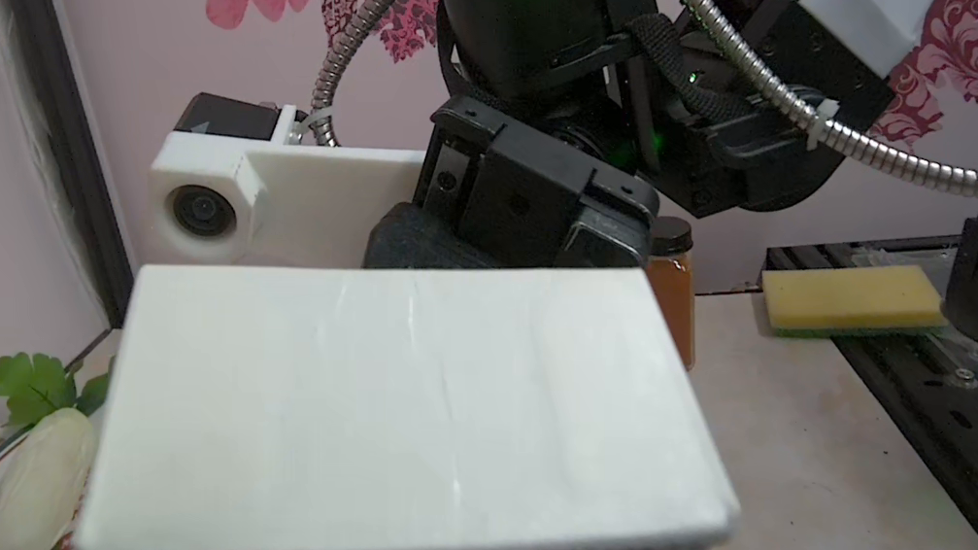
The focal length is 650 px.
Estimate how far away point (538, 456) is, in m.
0.068
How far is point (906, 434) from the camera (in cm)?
43.4
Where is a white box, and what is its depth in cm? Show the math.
Location: (410, 488)
Opposite edges: (92, 478), (728, 483)
Span in the image = √((728 − 92)² + (483 − 478)²) = 636 px
Real span ≈ 6.4 cm
Distance = focal length × real span / span in the image = 650 × 6.4 / 636 = 6.5 cm
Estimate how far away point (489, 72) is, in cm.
21.7
